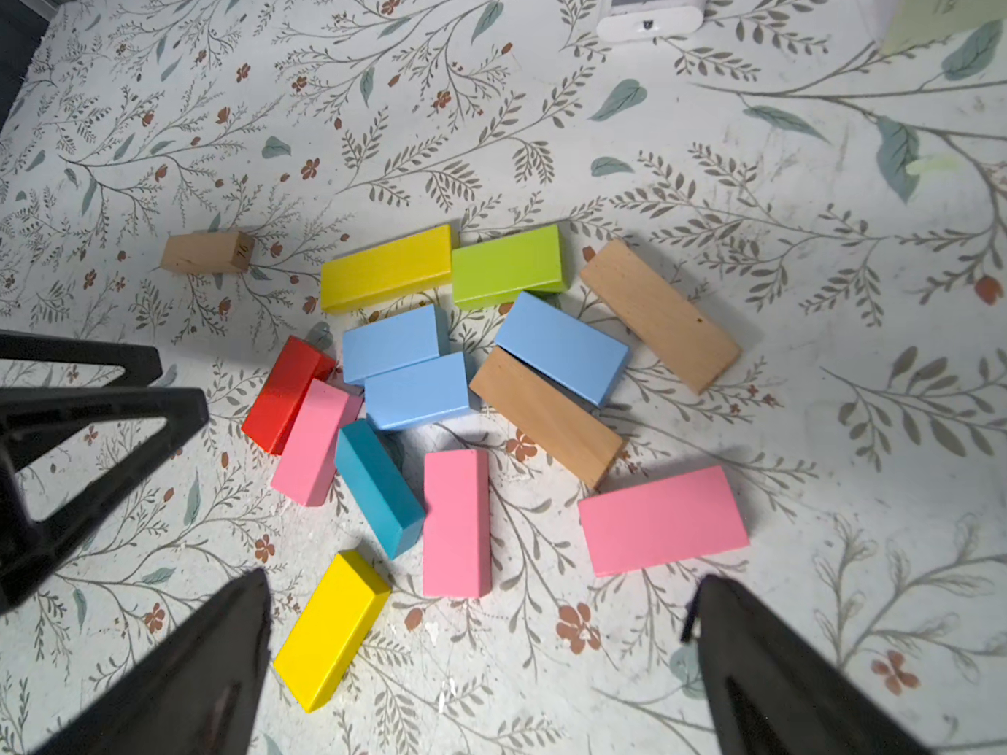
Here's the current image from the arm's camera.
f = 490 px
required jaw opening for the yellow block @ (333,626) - 3.3 centimetres
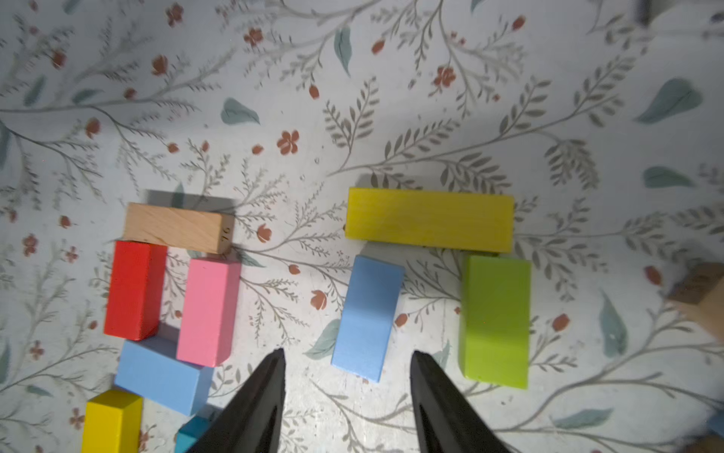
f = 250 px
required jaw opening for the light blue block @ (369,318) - 2.9 centimetres
